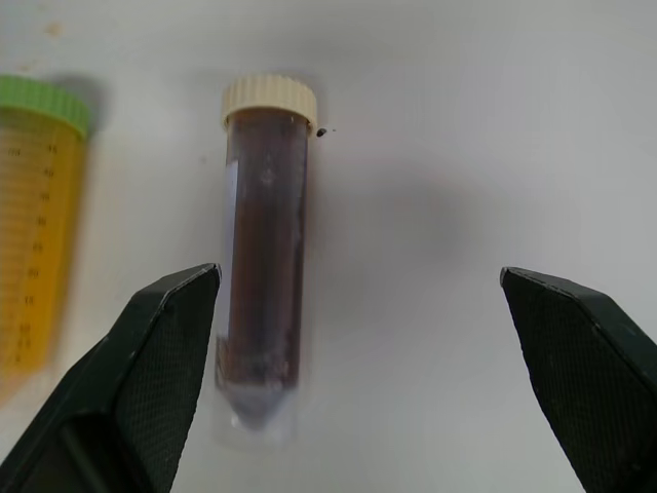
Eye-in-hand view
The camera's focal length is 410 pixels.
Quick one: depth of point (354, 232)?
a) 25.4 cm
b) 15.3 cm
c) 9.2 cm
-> b
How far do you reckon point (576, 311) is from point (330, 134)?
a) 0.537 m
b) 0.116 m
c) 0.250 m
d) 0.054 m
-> b
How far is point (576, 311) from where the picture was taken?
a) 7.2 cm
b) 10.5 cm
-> a
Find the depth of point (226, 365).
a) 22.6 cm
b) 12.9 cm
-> b
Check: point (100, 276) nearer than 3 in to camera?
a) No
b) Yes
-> a
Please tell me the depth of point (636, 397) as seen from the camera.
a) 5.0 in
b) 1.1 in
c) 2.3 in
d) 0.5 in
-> c
